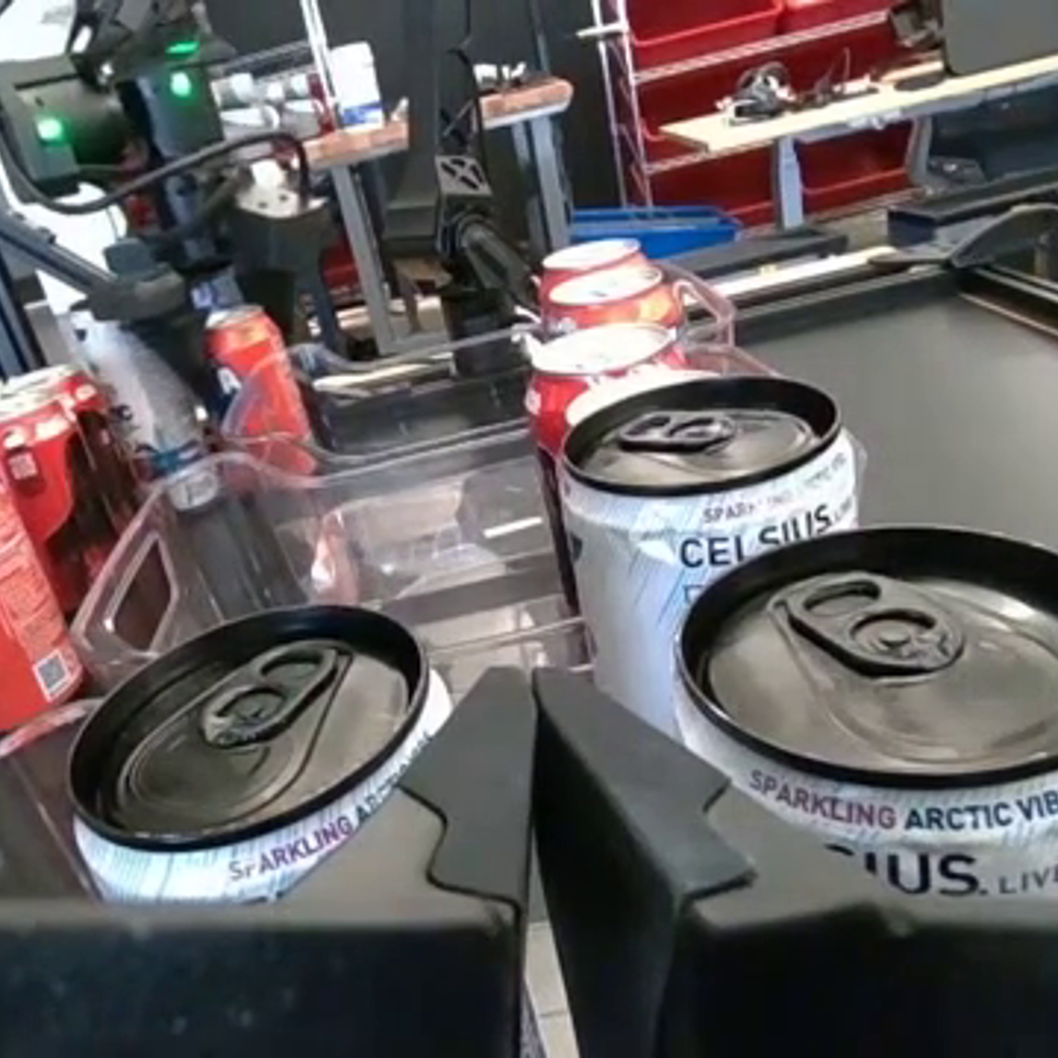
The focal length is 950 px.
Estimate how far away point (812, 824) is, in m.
0.10
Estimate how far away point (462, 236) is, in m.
0.69
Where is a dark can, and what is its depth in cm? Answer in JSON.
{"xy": [927, 703], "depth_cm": 10.9}
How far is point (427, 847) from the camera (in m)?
0.06
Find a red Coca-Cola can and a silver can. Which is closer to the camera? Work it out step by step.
Red Coca-Cola can: at (601, 254), depth ≈ 46.6 cm
Silver can: at (712, 465), depth ≈ 17.5 cm
Depths: 17.5 < 46.6
Closer: silver can
